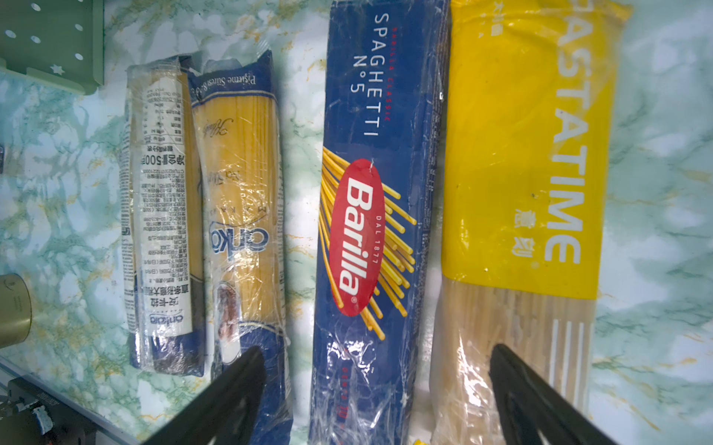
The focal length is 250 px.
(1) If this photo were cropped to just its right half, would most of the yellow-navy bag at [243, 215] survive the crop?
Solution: No
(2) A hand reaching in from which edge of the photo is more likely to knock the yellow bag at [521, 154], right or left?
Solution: Right
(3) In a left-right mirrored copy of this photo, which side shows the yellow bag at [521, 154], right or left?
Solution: Left
